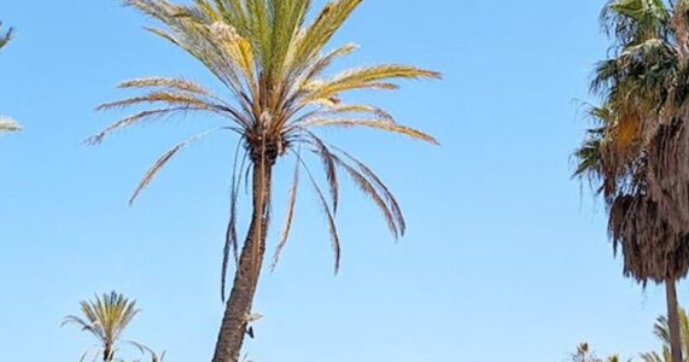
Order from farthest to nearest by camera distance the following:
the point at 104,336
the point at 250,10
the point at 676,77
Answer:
the point at 104,336 → the point at 676,77 → the point at 250,10

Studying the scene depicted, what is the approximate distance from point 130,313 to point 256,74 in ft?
110

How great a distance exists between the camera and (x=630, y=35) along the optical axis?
2099cm

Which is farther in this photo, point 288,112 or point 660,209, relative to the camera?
point 660,209

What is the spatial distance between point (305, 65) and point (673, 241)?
10.4m

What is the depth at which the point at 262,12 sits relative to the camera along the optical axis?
50.9ft

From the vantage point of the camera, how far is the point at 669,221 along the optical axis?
2096 centimetres

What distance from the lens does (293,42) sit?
1581 cm

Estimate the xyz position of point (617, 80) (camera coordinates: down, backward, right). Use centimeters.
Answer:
(-203, -2078, 552)

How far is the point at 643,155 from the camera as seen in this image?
2181 centimetres

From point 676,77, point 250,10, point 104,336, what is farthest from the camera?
point 104,336

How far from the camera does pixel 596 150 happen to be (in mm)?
23569

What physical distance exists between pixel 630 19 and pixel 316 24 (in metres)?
8.07

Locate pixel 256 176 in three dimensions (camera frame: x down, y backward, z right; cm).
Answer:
(-6, -1577, -136)

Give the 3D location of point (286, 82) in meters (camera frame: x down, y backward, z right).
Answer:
(-1.51, -15.81, -0.89)

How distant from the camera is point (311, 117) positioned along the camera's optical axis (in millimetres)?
16258

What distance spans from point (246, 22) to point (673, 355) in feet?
40.3

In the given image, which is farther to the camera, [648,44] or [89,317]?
[89,317]

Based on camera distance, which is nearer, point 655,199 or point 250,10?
point 250,10

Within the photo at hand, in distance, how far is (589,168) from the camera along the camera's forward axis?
23.7m

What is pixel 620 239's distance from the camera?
22.9 metres

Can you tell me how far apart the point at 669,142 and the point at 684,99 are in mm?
993

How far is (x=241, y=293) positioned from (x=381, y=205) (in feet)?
10.1
